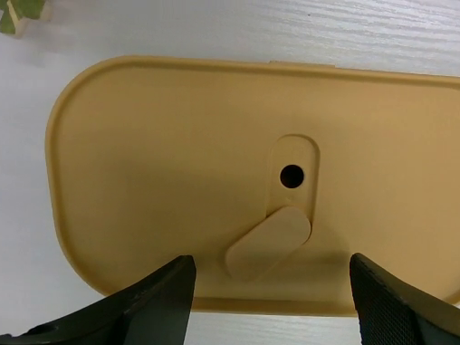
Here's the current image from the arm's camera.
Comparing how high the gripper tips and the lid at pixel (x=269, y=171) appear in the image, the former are lower.
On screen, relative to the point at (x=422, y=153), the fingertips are lower.
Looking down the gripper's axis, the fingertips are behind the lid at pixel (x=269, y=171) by 2.5 cm.
